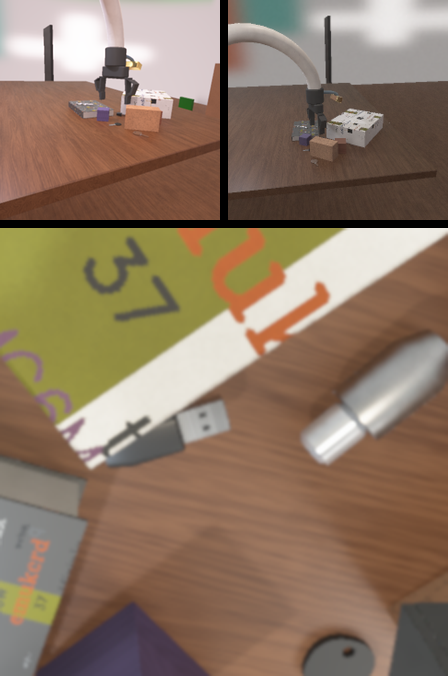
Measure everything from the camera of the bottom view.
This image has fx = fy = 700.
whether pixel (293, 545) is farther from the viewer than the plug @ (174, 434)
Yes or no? yes
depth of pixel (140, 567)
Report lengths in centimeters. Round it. about 20 centimeters
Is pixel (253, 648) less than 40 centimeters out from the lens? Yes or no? yes
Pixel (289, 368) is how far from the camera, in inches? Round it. about 7 inches
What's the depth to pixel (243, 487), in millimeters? about 193 millimeters
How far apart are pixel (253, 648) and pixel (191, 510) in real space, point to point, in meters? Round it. about 0.05 meters
